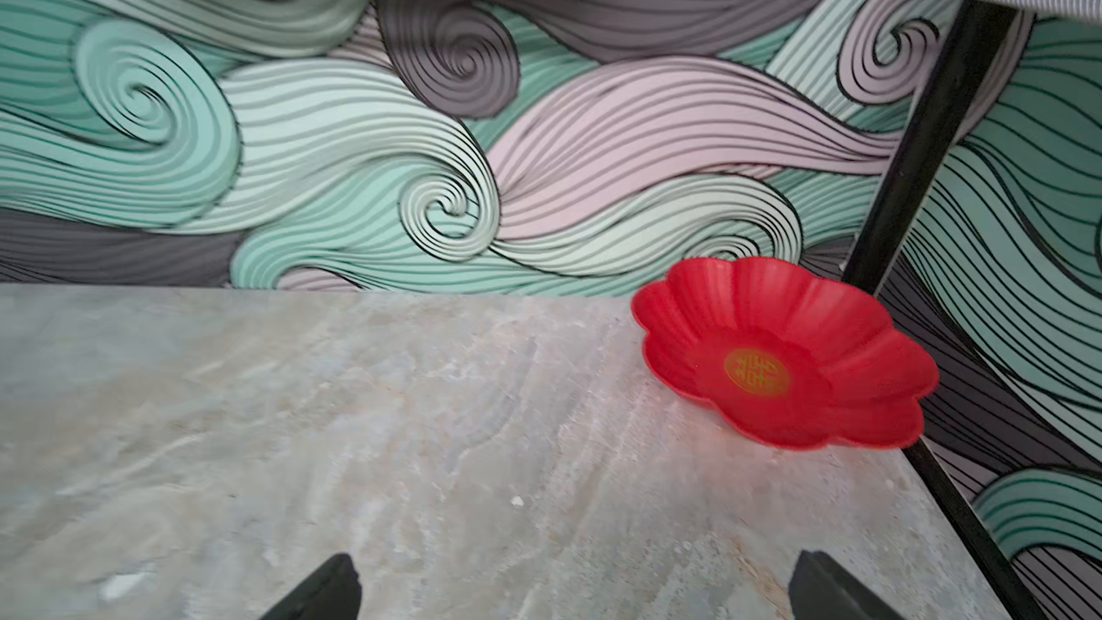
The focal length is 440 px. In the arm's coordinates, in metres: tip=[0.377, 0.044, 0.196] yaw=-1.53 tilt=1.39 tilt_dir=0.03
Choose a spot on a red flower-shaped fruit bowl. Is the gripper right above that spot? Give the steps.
Red flower-shaped fruit bowl: at (772, 343)
Where the gripper would land: below the image
Offset right in the image ≈ 0.222 m
Offset up in the image ≈ 0.314 m
Image right, in the arm's axes = (cos(yaw), sin(yaw)) = (cos(-1.53), sin(-1.53)) = (0.041, -0.999)
Image up, in the arm's axes = (-sin(yaw), cos(yaw)) = (0.999, 0.041)
Move = offset right × image right + offset up × image up = 0.222 × (0.041, -0.999) + 0.314 × (0.999, 0.041) = (0.323, -0.209) m
New position = tip + move = (0.377, 0.044) + (0.323, -0.209) = (0.700, -0.165) m
Distance to move = √(0.323² + (-0.209)²) = 0.385 m
Lined up (within 0.02 m)? 0.385 ≥ 0.02, so no
